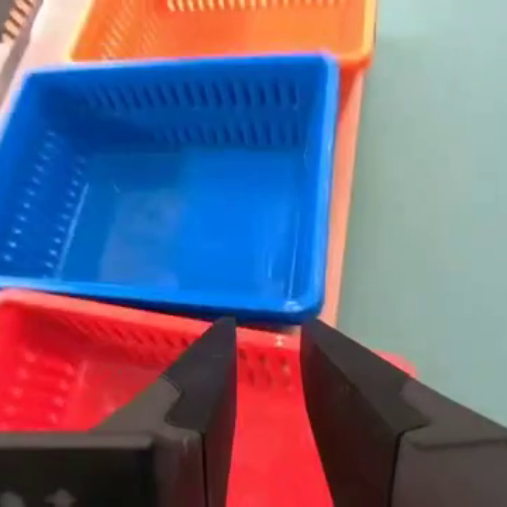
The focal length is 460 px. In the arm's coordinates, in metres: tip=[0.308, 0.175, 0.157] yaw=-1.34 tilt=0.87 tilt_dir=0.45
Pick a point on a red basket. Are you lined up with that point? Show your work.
Red basket: pixel (72, 354)
Going straight down, the gripper lands at: (322, 427)
Error right in the picture: about -0.122 m
Error up in the picture: about 0.034 m
Picture right, in the arm's axes = (cos(yaw), sin(yaw)) = (cos(-1.34), sin(-1.34)) = (0.229, -0.973)
Picture up, in the arm's axes = (-sin(yaw), cos(yaw)) = (0.973, 0.229)
Move = error right * picture right + error up * picture up = -0.122 * (0.229, -0.973) + 0.034 * (0.973, 0.229) = (0.005, 0.126) m
Goal = tip + move = (0.308, 0.175) + (0.005, 0.126) = (0.313, 0.301) m
Distance to move = sqrt(0.005^2 + 0.126^2) = 0.126 m
Lined up (within 0.02 m)? 0.126 >= 0.02, so no
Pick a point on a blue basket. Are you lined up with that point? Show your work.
Blue basket: pixel (149, 206)
Going straight down, the gripper lands at: (322, 427)
Error right in the picture: about -0.092 m
Error up in the picture: about 0.130 m
Picture right, in the arm's axes = (cos(yaw), sin(yaw)) = (cos(-1.34), sin(-1.34)) = (0.229, -0.973)
Picture up, in the arm's axes = (-sin(yaw), cos(yaw)) = (0.973, 0.229)
Move = error right * picture right + error up * picture up = -0.092 * (0.229, -0.973) + 0.130 * (0.973, 0.229) = (0.105, 0.119) m
Goal = tip + move = (0.308, 0.175) + (0.105, 0.119) = (0.413, 0.294) m
Distance to move = sqrt(0.105^2 + 0.119^2) = 0.159 m
Lined up (within 0.02 m)? 0.159 >= 0.02, so no
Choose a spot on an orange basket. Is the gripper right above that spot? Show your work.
Orange basket: pixel (134, 28)
Going straight down, the gripper lands at: (322, 427)
Error right in the picture: about -0.110 m
Error up in the picture: about 0.286 m
Picture right, in the arm's axes = (cos(yaw), sin(yaw)) = (cos(-1.34), sin(-1.34)) = (0.229, -0.973)
Picture up, in the arm's axes = (-sin(yaw), cos(yaw)) = (0.973, 0.229)
Move = error right * picture right + error up * picture up = -0.110 * (0.229, -0.973) + 0.286 * (0.973, 0.229) = (0.253, 0.173) m
Goal = tip + move = (0.308, 0.175) + (0.253, 0.173) = (0.561, 0.348) m
Distance to move = sqrt(0.253^2 + 0.173^2) = 0.306 m
Lined up (within 0.02 m)? 0.306 >= 0.02, so no
